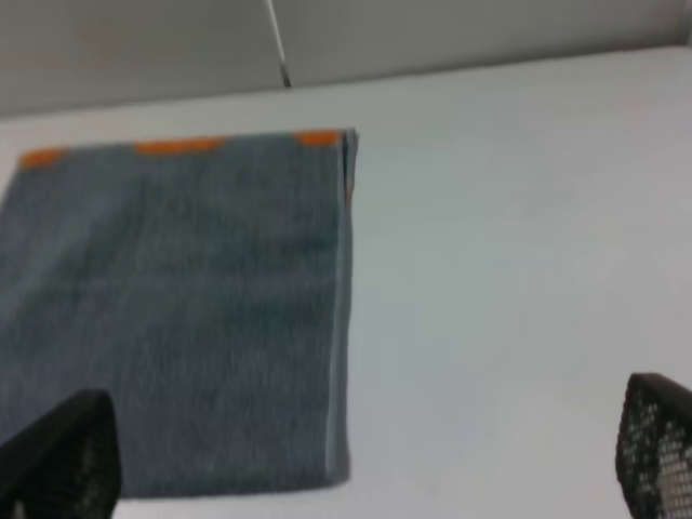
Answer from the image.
Work out which of pixel (654,159) and pixel (497,397) is closer to the camera.

pixel (497,397)

Could you check which is nearer to the camera, pixel (675,78) or pixel (401,237)?

pixel (401,237)

Say the depth of pixel (243,150).

57.7 cm

Depth estimate for pixel (487,493), please.

39.2 cm

does pixel (508,296) exceed 100 cm in distance from the camera
True or false?

false

If you measured straight from pixel (401,237) to pixel (654,159) with a ruler, what would you get?

21.8 cm

If I drew a straight line from pixel (487,493) to pixel (675,78), how long would it be?

42.0 cm

